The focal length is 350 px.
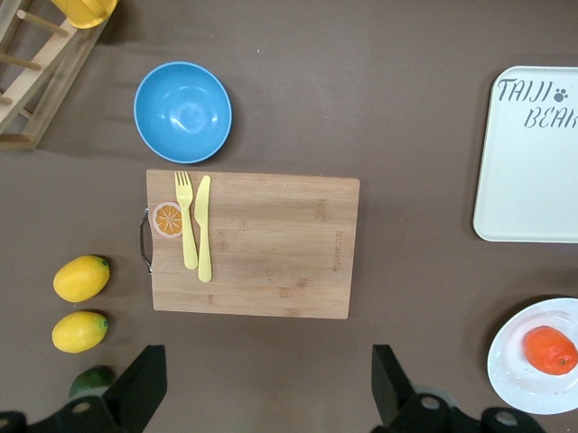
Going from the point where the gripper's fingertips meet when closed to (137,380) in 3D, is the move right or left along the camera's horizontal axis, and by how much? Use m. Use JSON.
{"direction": "left", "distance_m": 0.044}

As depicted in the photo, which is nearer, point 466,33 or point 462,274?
point 466,33

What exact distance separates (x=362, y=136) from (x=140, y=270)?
42.2 centimetres

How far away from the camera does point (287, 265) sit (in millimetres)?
569

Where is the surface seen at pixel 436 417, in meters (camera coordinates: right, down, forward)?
(0.041, 0.055, 0.097)

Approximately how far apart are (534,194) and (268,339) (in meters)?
0.494

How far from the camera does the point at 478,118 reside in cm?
52.5

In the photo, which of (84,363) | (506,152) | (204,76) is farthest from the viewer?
(84,363)

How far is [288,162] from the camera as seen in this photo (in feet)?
1.783

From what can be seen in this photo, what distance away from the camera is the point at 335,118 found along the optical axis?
1.732ft

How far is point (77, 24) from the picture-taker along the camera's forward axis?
441mm

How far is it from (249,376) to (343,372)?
0.168 meters

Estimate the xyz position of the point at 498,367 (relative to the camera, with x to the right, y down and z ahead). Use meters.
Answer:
(0.357, 0.255, 0.601)

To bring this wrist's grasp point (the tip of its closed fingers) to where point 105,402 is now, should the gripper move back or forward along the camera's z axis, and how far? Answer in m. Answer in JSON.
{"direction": "back", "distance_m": 0.055}

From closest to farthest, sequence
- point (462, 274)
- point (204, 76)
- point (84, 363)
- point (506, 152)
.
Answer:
1. point (204, 76)
2. point (506, 152)
3. point (462, 274)
4. point (84, 363)

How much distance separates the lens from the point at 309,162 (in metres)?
0.543

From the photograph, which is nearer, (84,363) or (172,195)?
(172,195)

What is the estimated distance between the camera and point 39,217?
0.566 meters

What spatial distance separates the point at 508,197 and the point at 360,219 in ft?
0.771

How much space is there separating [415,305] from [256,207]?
0.317 meters

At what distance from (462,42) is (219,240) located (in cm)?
46.9

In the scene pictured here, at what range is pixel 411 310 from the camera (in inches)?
23.46

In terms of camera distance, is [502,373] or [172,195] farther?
[502,373]

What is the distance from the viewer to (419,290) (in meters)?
0.588

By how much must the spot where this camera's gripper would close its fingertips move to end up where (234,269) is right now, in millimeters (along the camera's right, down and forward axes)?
(-83, 17, 406)

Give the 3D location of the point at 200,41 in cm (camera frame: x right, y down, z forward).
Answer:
(-13.2, -26.1, 50.6)

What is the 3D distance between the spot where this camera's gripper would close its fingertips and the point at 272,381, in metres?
0.517
